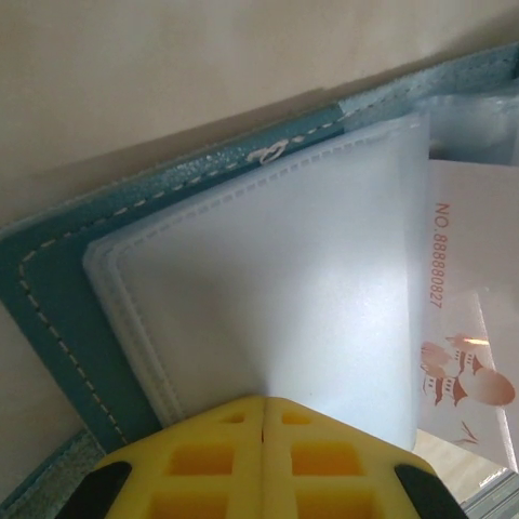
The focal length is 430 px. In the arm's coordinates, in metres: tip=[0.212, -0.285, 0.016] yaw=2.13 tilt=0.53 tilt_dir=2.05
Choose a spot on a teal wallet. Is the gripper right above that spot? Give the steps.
Teal wallet: at (34, 269)
Where the gripper would land: (251, 402)
Offset right in the image ≈ -0.035 m
Offset up in the image ≈ 0.047 m
Image right, in the arm's axes = (cos(yaw), sin(yaw)) = (cos(2.13), sin(2.13)) = (-0.531, 0.848)
Image up, in the arm's axes = (-sin(yaw), cos(yaw)) = (-0.848, -0.531)
Move = offset right × image right + offset up × image up = -0.035 × (-0.531, 0.848) + 0.047 × (-0.848, -0.531) = (-0.021, -0.055) m
New position = tip + move = (0.212, -0.285) + (-0.021, -0.055) = (0.191, -0.340) m
Length of the move = √((-0.021)² + (-0.055)²) = 0.059 m
Lined up (within 0.02 m)? 0.059 ≥ 0.02, so no
